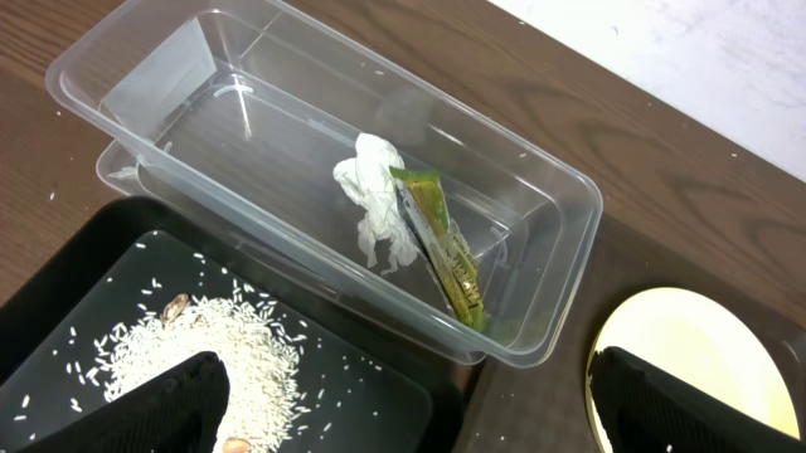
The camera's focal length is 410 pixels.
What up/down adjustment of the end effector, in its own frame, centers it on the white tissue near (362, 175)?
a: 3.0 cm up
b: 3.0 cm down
b
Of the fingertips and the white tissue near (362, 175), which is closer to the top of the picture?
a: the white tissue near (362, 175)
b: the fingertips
a
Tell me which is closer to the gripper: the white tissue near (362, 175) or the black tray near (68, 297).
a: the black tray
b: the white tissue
b
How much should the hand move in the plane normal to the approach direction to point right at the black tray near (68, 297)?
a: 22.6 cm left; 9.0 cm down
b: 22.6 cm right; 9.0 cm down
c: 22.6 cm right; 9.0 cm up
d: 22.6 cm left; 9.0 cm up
a
